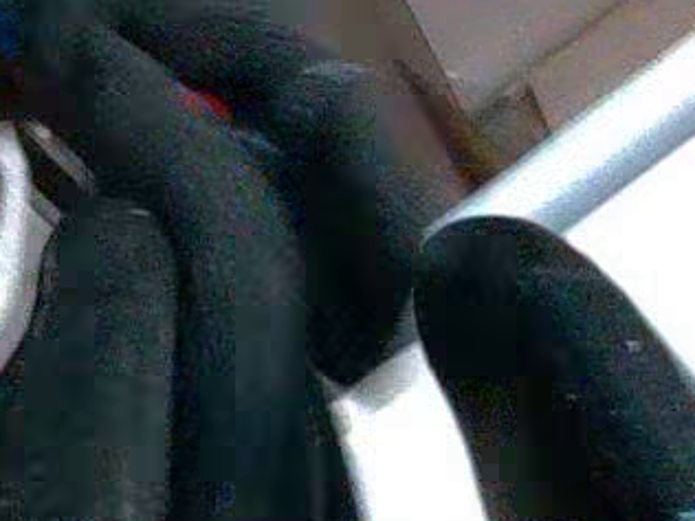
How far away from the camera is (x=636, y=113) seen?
1.096ft

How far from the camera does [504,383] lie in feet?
0.265

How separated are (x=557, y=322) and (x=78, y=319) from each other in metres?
0.040

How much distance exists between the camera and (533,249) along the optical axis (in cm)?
9.1

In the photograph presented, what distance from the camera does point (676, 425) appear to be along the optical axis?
0.221 ft

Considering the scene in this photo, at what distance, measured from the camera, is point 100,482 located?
6.0 cm

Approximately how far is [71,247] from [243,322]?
2.1 cm

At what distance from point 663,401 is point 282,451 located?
0.040 metres

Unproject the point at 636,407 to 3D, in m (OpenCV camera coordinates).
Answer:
(0.021, 0.010, 0.069)

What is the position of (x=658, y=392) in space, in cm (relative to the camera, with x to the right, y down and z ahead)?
(2.3, 1.0, 7.0)

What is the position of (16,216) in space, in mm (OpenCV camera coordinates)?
(-129, -17, 335)

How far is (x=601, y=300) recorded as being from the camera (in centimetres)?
8.2

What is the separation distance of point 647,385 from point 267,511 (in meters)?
0.039

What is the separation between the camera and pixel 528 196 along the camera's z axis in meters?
0.349

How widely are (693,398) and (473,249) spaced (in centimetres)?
2.8

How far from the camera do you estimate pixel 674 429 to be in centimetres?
6.7

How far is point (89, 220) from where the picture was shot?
0.275 feet

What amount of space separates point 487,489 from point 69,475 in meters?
0.041
